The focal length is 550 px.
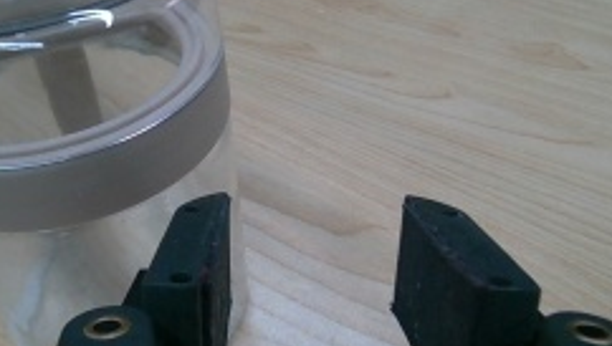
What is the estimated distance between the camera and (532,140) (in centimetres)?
24.8

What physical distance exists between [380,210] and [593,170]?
0.300ft

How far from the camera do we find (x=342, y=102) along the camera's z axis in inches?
10.62

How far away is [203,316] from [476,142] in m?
0.20

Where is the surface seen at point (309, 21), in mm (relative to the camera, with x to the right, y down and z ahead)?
(1, -88, 331)

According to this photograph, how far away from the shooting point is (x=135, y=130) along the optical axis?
102mm

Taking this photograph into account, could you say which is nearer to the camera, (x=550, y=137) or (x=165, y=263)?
(x=165, y=263)

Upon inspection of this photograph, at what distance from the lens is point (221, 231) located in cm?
9.1

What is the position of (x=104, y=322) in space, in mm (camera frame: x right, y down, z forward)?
(-26, 19, 68)

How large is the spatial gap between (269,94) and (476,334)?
0.21 meters

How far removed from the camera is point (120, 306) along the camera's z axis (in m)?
0.07

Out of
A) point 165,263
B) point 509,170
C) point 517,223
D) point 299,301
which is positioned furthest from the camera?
point 509,170

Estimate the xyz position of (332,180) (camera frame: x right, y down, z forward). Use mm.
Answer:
(10, 4, 228)

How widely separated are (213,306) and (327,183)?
0.504 ft

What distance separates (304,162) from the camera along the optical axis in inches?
9.29

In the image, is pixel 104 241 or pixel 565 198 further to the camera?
pixel 565 198

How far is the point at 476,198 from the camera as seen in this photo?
0.22 m

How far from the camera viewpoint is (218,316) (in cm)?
8.1

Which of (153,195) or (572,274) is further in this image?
(572,274)

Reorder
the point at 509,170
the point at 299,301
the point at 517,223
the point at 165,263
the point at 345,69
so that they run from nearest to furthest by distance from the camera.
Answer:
the point at 165,263
the point at 299,301
the point at 517,223
the point at 509,170
the point at 345,69

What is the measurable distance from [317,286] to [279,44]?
0.17 metres

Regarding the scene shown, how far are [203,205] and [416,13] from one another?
270mm

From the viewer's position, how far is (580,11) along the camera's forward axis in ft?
1.10
